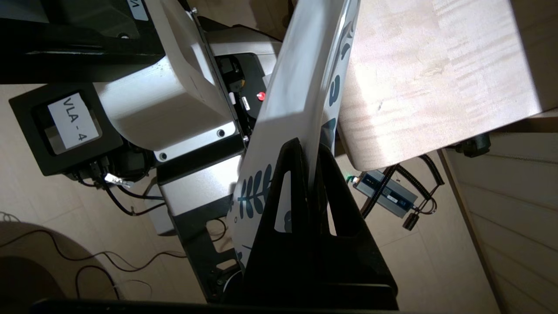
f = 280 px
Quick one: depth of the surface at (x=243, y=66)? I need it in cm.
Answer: approximately 86.5cm
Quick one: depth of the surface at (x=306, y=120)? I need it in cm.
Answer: approximately 13.3cm
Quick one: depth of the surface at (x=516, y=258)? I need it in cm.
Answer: approximately 88.2cm
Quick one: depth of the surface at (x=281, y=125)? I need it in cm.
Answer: approximately 14.8cm
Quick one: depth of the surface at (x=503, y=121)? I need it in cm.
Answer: approximately 31.9cm
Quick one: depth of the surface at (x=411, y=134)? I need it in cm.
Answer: approximately 32.8cm
